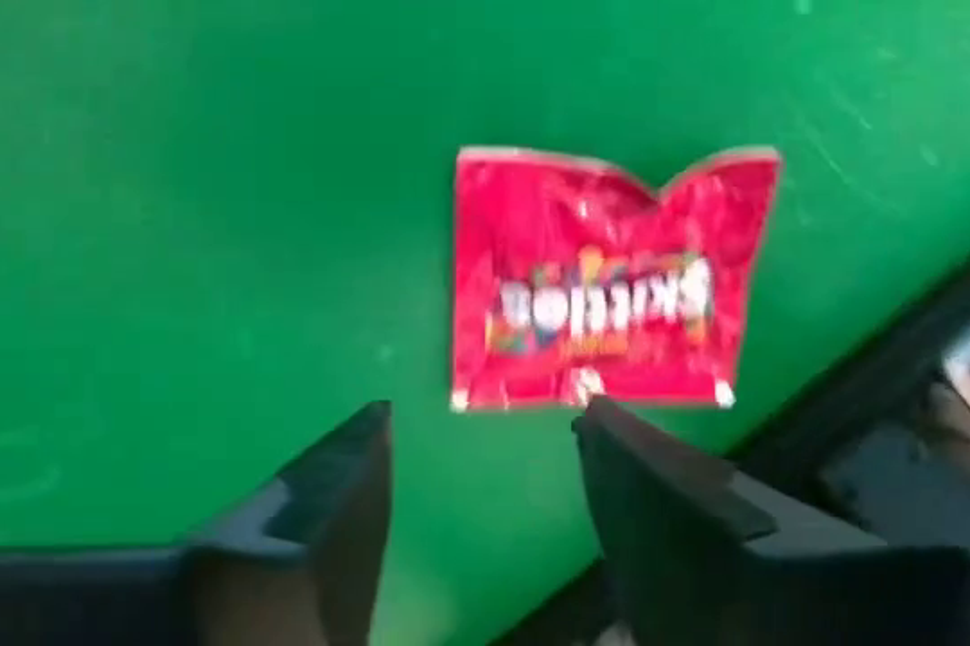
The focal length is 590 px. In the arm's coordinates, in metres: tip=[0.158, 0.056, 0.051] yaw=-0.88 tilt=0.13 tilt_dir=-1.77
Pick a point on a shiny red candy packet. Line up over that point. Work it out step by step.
Shiny red candy packet: at (604, 262)
Where the gripper would land: (462, 309)
Gap right in the image ~ 0.036 m
Gap up in the image ~ 0.013 m
Image right, in the arm's axes = (cos(yaw), sin(yaw)) = (cos(-0.88), sin(-0.88)) = (0.637, -0.771)
Image up, in the arm's axes = (-sin(yaw), cos(yaw)) = (0.771, 0.637)
Move = gap right * image right + gap up * image up = 0.036 * (0.637, -0.771) + 0.013 * (0.771, 0.637) = (0.033, -0.019) m
New position = tip + move = (0.158, 0.056) + (0.033, -0.019) = (0.191, 0.037) m
Distance to move = sqrt(0.033**2 + (-0.019)**2) = 0.038 m
Lined up before moving (within 0.02 m)? 0.038 >= 0.02, so no
